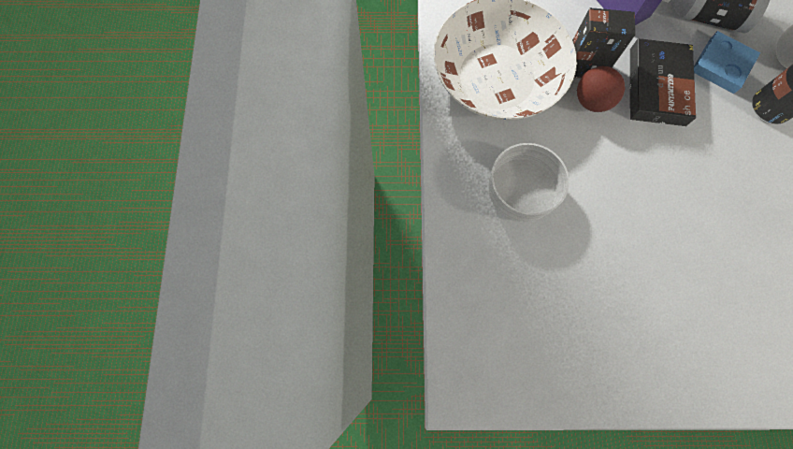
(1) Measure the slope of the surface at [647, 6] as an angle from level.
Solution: 90 deg
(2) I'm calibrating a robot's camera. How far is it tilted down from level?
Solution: 73 deg
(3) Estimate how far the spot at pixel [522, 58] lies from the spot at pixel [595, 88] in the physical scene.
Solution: 11.4 cm
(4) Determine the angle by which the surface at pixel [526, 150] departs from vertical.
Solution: 4 deg
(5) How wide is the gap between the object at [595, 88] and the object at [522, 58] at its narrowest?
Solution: 1.6 cm
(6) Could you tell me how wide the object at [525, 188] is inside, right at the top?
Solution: 8.7 cm
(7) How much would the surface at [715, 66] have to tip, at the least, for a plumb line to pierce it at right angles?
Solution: 1 deg
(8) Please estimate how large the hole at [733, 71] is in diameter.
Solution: 2.2 cm
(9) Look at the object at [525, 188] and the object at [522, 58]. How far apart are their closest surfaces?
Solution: 3.0 cm
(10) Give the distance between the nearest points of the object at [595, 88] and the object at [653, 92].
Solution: 2.2 cm
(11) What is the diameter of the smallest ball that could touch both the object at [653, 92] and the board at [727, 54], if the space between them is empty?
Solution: 0.9 cm
